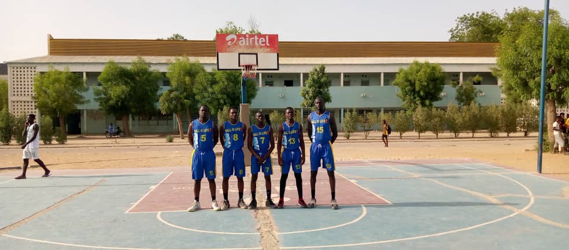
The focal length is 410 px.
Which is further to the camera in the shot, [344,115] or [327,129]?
[344,115]

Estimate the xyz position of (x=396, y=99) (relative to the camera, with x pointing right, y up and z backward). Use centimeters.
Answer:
(1184, 265, -4328)

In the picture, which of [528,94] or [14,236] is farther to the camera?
[528,94]

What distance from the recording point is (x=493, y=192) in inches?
380

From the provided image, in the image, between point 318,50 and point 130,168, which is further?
point 318,50

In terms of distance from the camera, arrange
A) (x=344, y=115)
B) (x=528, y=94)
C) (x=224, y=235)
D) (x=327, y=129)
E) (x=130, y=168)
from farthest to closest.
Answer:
(x=344, y=115), (x=528, y=94), (x=130, y=168), (x=327, y=129), (x=224, y=235)

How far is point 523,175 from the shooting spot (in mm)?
12250

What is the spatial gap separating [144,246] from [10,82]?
4138 centimetres

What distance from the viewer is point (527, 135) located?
3581cm

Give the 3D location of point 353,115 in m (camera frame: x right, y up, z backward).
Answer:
(5.69, 0.79, -33.88)

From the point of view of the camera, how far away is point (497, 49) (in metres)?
20.1

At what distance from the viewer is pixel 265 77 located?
44.6m

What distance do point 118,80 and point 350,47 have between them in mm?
25439

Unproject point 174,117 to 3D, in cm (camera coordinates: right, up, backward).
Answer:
(-1151, 82, -4319)

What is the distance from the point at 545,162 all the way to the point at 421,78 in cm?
2484

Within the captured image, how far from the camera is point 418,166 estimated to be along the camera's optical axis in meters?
14.6

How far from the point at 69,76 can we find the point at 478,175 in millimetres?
36174

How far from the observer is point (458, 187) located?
10.3 metres

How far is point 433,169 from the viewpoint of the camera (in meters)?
13.7

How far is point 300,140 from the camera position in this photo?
8180 mm

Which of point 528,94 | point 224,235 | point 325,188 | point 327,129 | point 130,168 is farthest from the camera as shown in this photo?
point 528,94

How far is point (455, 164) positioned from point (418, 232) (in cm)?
957

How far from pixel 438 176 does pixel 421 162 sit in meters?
3.59
